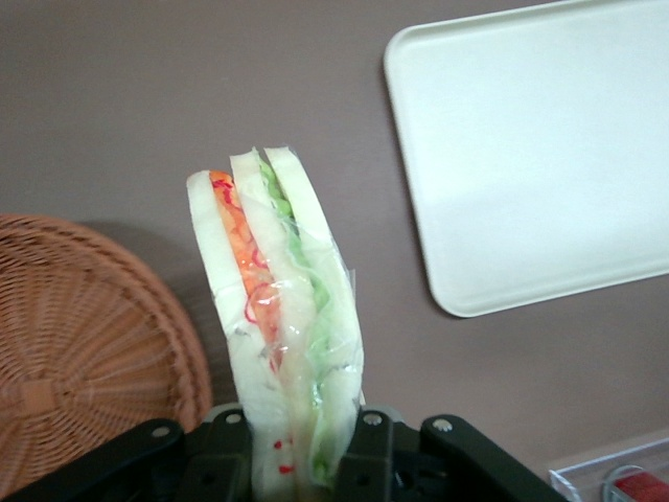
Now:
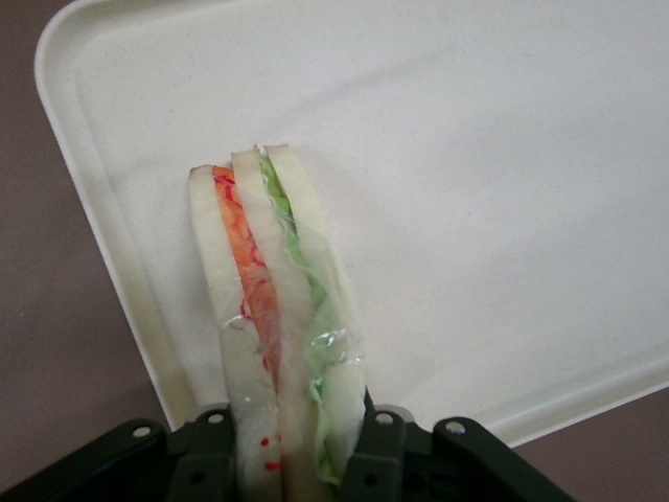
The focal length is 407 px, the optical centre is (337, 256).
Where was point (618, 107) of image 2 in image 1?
out of view
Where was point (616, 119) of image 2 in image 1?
out of view
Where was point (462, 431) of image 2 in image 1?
on the gripper
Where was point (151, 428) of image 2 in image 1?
on the gripper
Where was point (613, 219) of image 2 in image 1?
out of view
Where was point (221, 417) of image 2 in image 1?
on the gripper
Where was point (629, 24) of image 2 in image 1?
out of view
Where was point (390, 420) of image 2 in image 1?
on the gripper
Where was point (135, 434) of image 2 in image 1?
on the gripper
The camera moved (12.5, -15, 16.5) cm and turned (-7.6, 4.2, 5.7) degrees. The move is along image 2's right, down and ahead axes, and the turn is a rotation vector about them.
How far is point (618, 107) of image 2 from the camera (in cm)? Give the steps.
Match in image 1: out of view, so can't triangulate
Estimated depth ≈ 22.0 cm
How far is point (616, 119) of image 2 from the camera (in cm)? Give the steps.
Match in image 1: out of view, so can't triangulate
Estimated depth ≈ 22.1 cm
